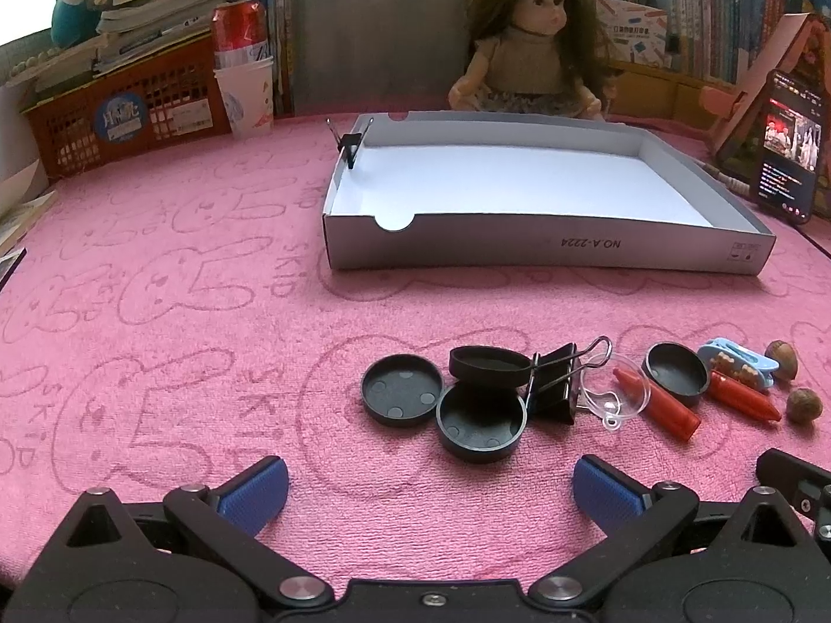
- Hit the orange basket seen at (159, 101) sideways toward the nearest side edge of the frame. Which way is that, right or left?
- Left
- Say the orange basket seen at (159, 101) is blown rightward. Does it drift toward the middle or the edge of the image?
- The middle
